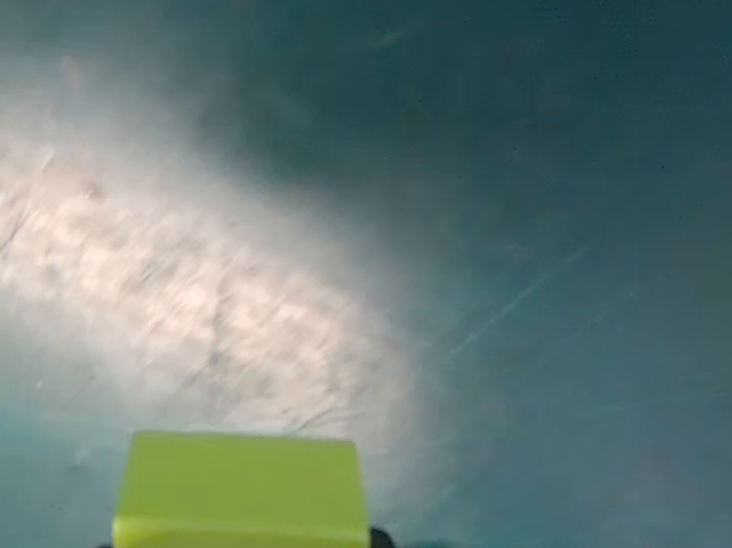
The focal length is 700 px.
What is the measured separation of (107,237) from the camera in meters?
0.154

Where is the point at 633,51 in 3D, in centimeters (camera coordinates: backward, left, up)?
(-15.3, -5.2, 4.3)

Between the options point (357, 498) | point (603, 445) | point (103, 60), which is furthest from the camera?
point (603, 445)

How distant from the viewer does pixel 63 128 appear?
14.3 cm

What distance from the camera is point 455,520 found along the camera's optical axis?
0.639 ft

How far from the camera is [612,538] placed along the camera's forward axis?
0.201m

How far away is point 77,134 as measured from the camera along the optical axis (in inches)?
5.68

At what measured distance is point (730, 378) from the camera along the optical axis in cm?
18.6

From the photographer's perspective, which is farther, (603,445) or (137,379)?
(603,445)

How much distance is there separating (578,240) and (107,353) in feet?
0.366

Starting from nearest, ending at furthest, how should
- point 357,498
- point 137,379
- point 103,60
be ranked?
point 357,498 → point 103,60 → point 137,379

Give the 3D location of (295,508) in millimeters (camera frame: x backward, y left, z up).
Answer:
(-81, 9, -24)

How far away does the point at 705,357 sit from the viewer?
183 mm

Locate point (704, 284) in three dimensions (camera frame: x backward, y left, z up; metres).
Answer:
(-0.176, -0.071, -0.001)

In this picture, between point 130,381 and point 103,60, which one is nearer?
point 103,60

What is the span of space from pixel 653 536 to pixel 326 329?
0.317 feet

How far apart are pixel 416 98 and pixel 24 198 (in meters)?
0.091

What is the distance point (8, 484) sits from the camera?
0.177 m

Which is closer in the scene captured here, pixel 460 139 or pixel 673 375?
pixel 460 139

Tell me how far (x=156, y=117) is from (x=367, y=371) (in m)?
0.076

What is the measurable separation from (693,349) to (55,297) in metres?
0.148

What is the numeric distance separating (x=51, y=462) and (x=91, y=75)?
0.097 metres

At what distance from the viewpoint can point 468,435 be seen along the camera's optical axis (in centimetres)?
18.5
